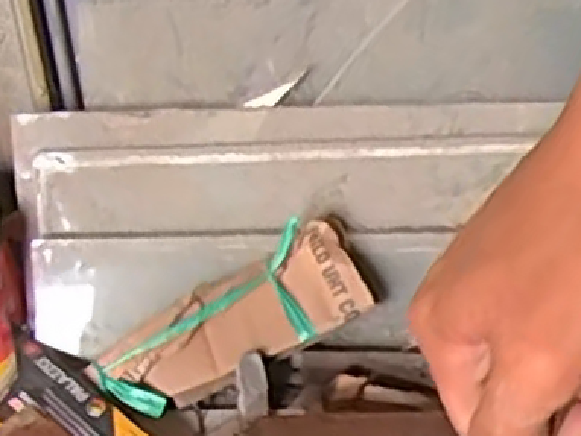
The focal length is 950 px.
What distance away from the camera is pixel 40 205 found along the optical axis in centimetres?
90.9

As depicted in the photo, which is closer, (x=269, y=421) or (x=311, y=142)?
(x=269, y=421)

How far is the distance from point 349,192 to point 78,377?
305 mm

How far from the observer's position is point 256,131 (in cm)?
90.4

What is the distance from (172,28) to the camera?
0.883 m

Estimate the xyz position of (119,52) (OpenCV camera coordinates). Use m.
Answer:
(-0.162, -0.158, 0.886)

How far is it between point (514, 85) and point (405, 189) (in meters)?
0.136

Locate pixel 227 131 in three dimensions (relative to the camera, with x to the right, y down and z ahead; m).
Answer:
(-0.061, -0.083, 0.904)

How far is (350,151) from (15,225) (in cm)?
35.2

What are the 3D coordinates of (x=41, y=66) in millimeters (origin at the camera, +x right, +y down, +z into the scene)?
(-245, -150, 913)

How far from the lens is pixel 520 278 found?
270 mm

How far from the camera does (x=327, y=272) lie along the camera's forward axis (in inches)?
33.82

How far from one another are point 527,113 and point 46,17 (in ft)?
1.508

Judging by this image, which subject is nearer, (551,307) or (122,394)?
(551,307)

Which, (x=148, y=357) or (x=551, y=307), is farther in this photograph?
(x=148, y=357)

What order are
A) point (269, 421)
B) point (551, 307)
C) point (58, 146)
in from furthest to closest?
point (58, 146) → point (269, 421) → point (551, 307)

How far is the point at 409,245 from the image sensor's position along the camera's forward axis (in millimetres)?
901

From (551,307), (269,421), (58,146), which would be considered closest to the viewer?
(551,307)

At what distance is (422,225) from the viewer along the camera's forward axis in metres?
0.904

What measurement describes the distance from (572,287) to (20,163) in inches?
28.37

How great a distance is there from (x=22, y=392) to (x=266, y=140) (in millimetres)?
325

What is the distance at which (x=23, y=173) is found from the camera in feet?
2.949

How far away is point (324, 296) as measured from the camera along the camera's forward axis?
33.94 inches
